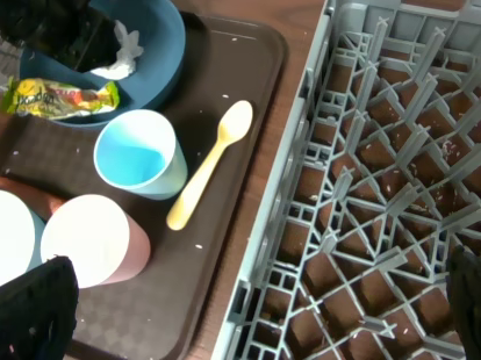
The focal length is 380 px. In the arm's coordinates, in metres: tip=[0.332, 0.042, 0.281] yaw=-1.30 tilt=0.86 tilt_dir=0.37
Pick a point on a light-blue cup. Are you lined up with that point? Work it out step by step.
Light-blue cup: pixel (137, 156)
Going straight down, the gripper lands at: (286, 312)
Error right in the image: about -0.146 m
Error up in the image: about 0.143 m
Image right, in the arm's axes = (cos(yaw), sin(yaw)) = (cos(-1.30), sin(-1.30)) = (0.267, -0.964)
Image up, in the arm's axes = (-sin(yaw), cos(yaw)) = (0.964, 0.267)
Move = error right * image right + error up * image up = -0.146 * (0.267, -0.964) + 0.143 * (0.964, 0.267) = (0.099, 0.179) m
New position = tip + move = (0.332, 0.042) + (0.099, 0.179) = (0.431, 0.221) m
Distance to move = sqrt(0.099^2 + 0.179^2) = 0.205 m
Lined up (within 0.02 m)? 0.205 >= 0.02, so no
